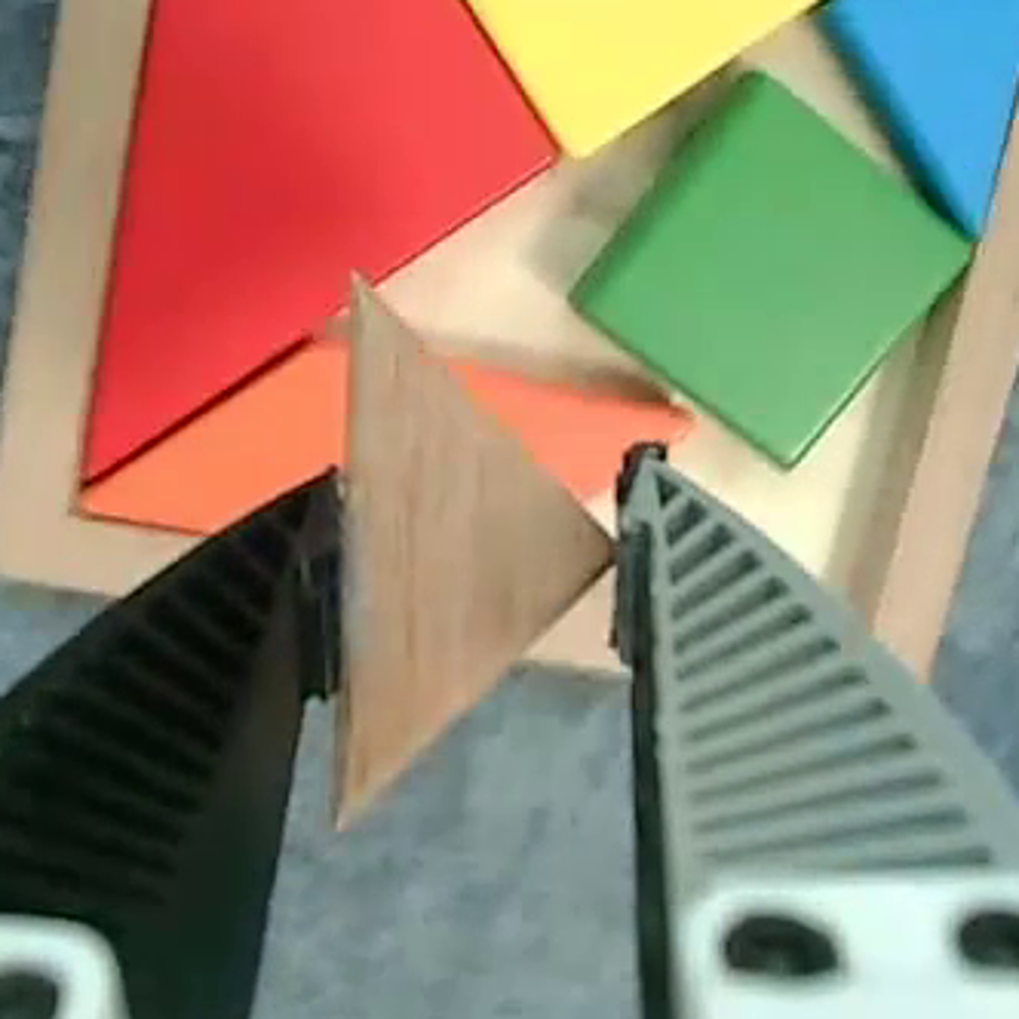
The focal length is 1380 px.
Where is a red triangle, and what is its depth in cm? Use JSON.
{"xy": [283, 87], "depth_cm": 15.7}
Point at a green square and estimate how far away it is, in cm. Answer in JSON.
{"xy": [771, 265], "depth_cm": 16.5}
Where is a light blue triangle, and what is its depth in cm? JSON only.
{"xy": [965, 26], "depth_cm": 16.3}
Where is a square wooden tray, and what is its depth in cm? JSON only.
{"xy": [102, 164], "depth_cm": 15.9}
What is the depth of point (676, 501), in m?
0.118
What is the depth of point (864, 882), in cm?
7.7
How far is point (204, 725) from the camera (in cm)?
9.8
